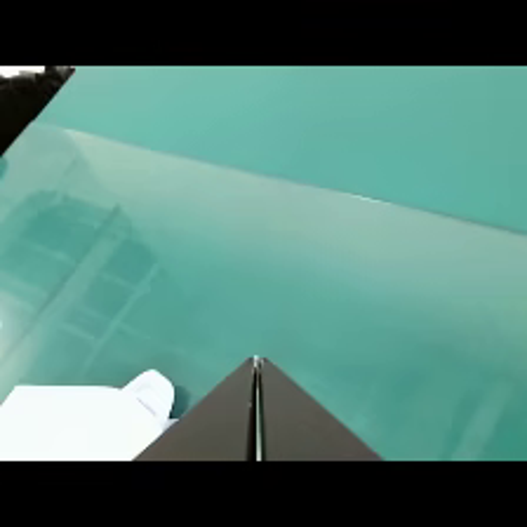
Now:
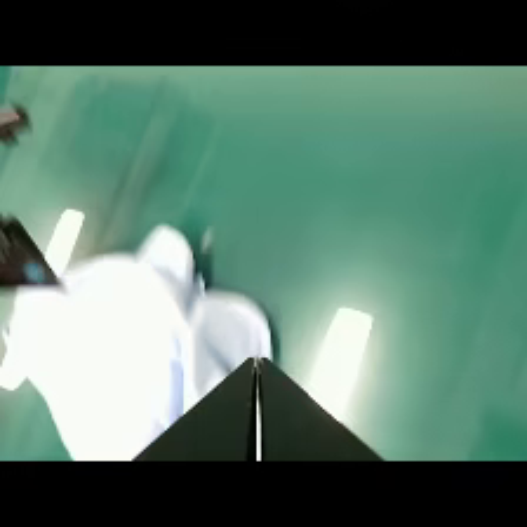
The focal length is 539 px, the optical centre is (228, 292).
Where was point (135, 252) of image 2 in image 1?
[128, 384]
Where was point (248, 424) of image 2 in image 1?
on the gripper
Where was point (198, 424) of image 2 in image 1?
on the gripper
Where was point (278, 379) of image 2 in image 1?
on the gripper
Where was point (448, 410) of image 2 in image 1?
out of view
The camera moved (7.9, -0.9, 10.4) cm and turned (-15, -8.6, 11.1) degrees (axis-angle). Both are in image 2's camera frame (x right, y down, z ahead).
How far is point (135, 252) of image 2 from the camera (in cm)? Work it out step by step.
In image 1: (128, 384)
Lens distortion: small
With the camera's turn undone = (128, 384) rotated by (15, 8.6, -11.1) degrees = (216, 251)
Shift in x = 216 - 135 = 81 px
Pixels from centre = 216 - 228 = -12 px
Depth = (focal length * move right - pixels from centre * move ahead) / shift = (539 * 7.9 - (-12) * 10.4) / 81 = (4258.1 - (-124.8)) / 81 = 4382.9 / 81 = 54.1 cm
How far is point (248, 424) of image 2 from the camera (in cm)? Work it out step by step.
In image 1: it moves with the camera, so can't triangulate
Depth by eye: about 12.0 cm
